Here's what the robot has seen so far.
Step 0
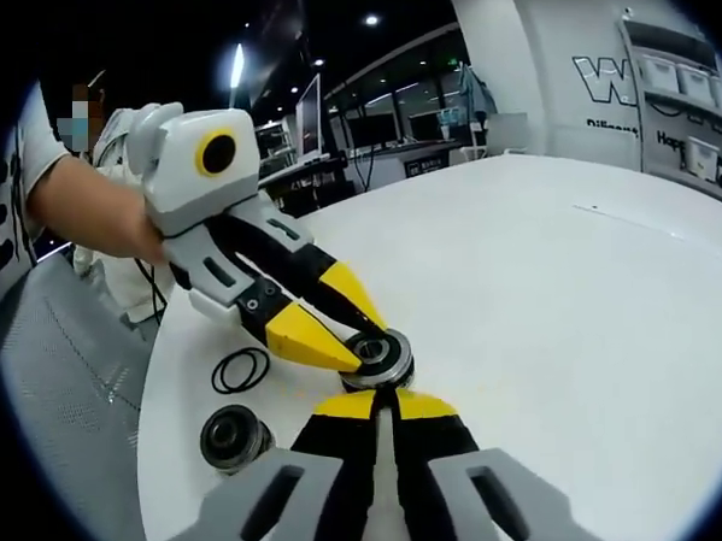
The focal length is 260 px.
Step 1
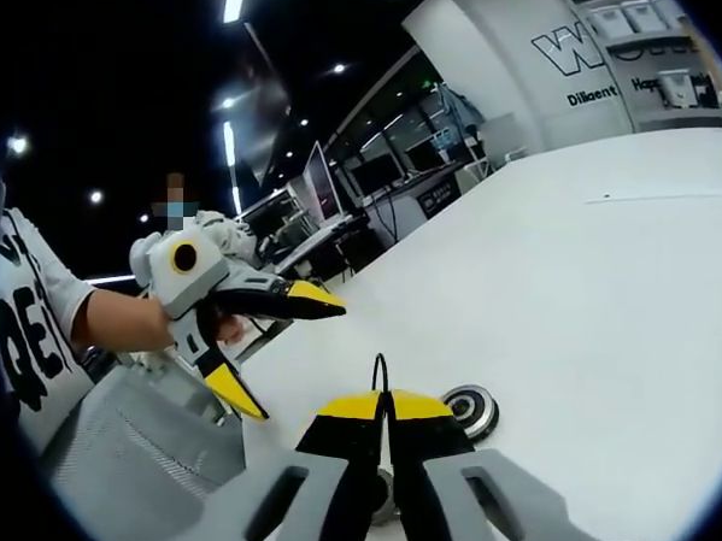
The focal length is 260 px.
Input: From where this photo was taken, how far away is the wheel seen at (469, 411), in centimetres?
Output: about 12.9 cm
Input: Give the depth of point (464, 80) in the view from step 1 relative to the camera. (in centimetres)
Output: about 181.3 cm
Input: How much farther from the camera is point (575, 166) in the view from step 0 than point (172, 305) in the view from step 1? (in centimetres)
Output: 33.4 cm
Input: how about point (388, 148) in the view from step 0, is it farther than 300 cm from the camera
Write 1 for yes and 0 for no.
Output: 0
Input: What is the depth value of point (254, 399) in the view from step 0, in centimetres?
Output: about 14.0 cm
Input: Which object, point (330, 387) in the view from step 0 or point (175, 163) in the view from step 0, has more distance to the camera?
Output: point (330, 387) in the view from step 0
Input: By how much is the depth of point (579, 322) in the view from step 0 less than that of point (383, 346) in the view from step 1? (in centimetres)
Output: 16.7 cm
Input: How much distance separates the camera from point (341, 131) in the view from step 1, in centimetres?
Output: about 439.9 cm
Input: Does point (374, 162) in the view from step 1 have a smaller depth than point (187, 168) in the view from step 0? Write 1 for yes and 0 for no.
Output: 0
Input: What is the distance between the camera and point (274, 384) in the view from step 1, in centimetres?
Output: about 33.6 cm
